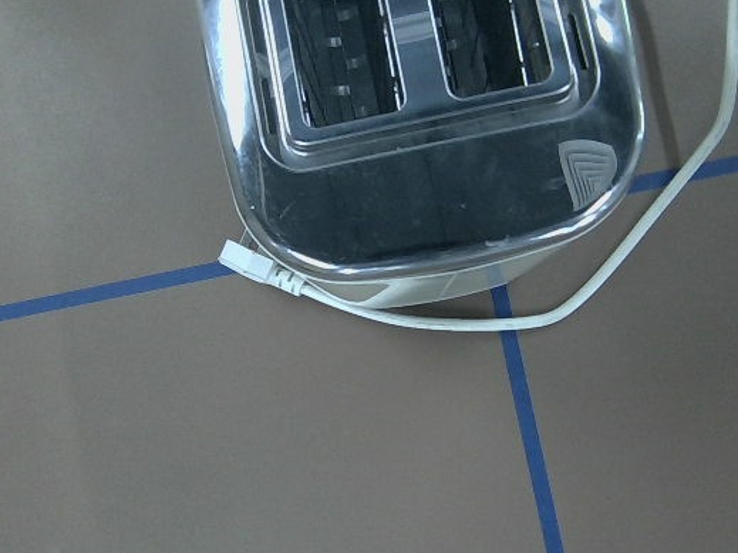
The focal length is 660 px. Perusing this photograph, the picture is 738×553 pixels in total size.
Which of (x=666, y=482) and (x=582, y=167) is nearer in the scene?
(x=582, y=167)

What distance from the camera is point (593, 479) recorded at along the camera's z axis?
1.273 feet

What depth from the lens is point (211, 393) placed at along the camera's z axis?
1.331ft

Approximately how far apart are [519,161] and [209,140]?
0.254 metres

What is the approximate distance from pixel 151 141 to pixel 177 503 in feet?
0.754

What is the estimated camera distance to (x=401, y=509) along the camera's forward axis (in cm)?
39.1

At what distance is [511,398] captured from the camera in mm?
396

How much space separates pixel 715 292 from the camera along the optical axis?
15.61 inches

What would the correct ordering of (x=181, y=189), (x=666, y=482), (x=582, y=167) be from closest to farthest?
(x=582, y=167), (x=666, y=482), (x=181, y=189)

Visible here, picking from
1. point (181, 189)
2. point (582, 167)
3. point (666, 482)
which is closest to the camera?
point (582, 167)

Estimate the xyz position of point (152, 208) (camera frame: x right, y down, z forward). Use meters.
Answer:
(-0.138, -0.044, 0.421)

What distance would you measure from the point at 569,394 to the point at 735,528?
0.392 ft

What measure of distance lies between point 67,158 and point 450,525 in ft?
1.098

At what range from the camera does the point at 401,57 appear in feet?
0.769

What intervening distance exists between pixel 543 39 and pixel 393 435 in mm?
246

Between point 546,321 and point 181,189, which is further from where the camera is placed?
point 181,189

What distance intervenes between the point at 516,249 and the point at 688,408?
0.229 m

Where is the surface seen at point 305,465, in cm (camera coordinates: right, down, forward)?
(-3.9, 11.5, 39.7)

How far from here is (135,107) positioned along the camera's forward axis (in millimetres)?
429

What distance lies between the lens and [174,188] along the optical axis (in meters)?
0.422

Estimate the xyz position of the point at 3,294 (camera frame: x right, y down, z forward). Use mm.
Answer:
(-236, 12, 420)

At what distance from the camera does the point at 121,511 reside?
0.400 m

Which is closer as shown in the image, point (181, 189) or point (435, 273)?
point (435, 273)
